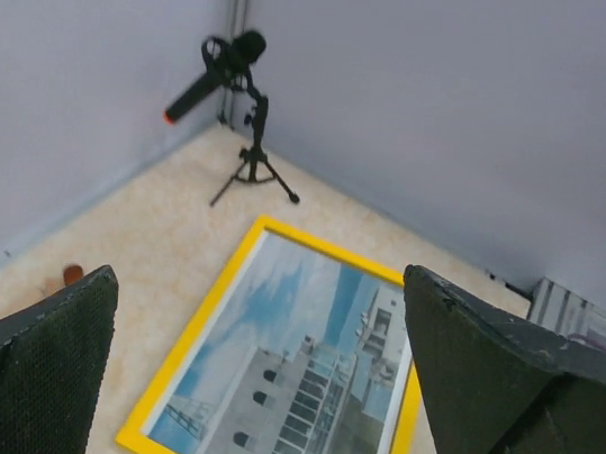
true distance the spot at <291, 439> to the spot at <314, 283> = 25.7cm
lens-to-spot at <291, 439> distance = 63.5cm
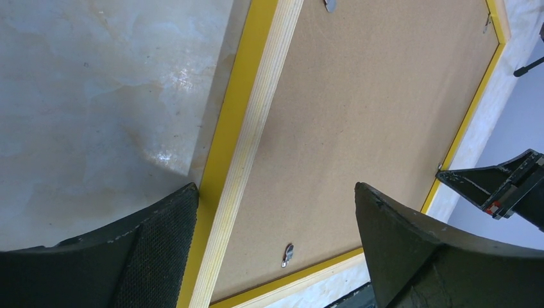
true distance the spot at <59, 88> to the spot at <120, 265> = 6.7cm
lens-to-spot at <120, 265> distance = 7.4cm
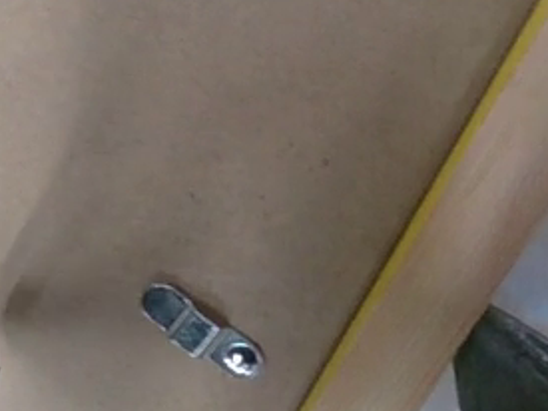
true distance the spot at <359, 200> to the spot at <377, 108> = 1.6cm
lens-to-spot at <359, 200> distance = 14.2cm
